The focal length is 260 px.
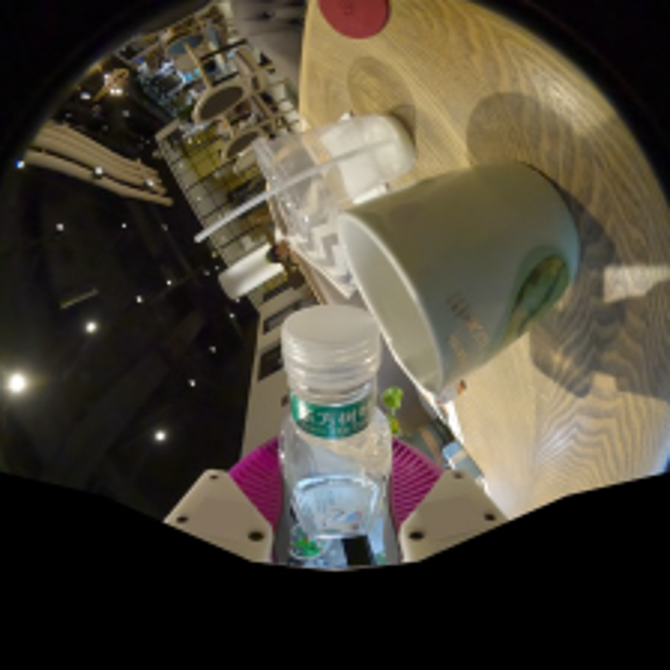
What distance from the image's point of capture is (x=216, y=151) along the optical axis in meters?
4.488

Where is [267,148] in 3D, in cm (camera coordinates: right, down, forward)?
(-4.7, -12.9, 14.2)

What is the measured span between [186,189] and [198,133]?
1.581 meters

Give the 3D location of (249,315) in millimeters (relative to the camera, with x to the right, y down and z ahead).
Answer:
(-2116, -461, 6223)

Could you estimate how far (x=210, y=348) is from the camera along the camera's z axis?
443.2cm

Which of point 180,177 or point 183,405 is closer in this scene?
point 183,405

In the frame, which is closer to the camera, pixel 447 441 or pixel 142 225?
pixel 447 441

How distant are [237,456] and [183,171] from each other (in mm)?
6176

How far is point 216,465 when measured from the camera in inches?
101.46

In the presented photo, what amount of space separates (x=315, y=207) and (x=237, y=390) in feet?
13.332

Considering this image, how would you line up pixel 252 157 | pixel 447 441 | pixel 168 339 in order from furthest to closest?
pixel 168 339 → pixel 252 157 → pixel 447 441

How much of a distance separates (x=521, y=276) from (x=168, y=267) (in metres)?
5.200

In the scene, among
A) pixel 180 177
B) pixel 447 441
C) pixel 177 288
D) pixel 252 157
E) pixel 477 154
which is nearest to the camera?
pixel 477 154

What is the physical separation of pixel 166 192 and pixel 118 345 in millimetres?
4195

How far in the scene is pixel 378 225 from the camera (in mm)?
76

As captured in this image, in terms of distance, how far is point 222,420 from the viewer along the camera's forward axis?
3254mm

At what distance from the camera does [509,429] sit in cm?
24.5

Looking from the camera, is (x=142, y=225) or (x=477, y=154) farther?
(x=142, y=225)

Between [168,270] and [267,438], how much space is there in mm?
3577

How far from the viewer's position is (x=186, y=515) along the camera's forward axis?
0.064 meters

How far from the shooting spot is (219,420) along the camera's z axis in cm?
327.4

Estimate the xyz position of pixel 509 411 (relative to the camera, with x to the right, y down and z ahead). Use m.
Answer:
(0.192, 0.085, 0.231)

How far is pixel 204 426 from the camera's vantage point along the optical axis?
3.079m
